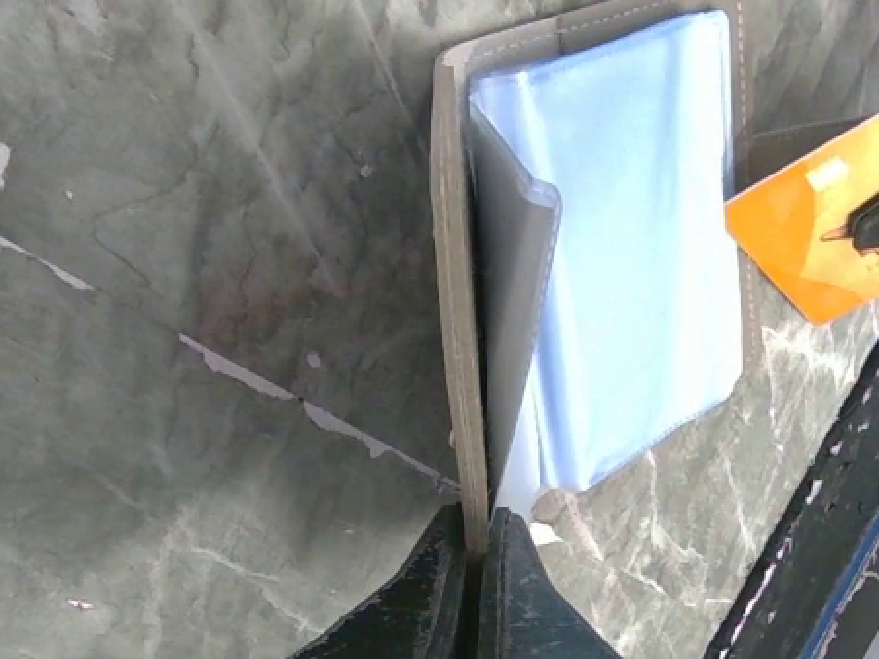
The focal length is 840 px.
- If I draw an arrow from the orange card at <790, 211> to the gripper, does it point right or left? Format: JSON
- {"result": "left"}
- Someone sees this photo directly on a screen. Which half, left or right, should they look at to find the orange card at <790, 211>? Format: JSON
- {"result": "right"}
